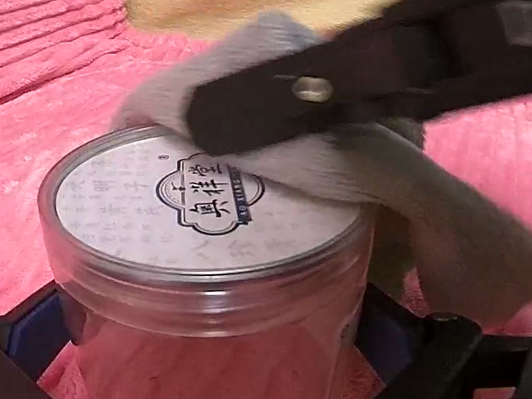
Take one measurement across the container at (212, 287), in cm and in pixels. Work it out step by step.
Actual span ~ 6.8 cm
Edge pixels: (59, 286), (365, 282)
Apparent span = sqrt((365 - 59)**2 + (286 - 282)**2) = 306 px
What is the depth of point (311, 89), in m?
0.099
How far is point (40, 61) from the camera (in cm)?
49.5
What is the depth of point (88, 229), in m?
0.103
